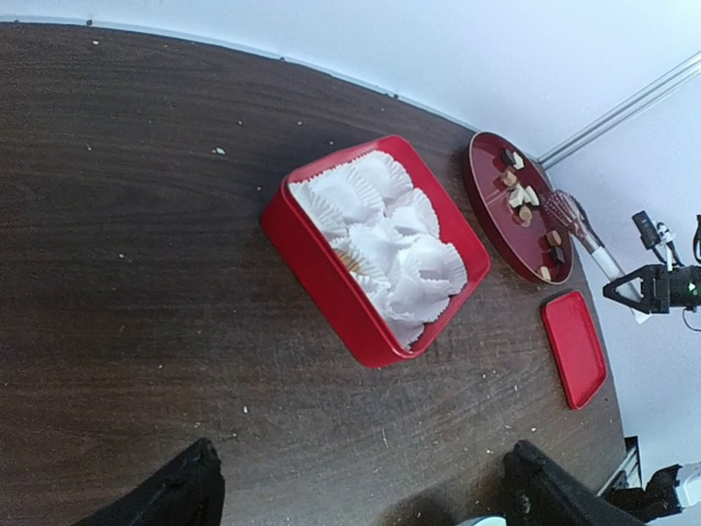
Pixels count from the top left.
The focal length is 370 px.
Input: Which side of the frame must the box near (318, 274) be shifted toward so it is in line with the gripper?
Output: right
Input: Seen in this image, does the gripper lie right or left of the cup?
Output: right
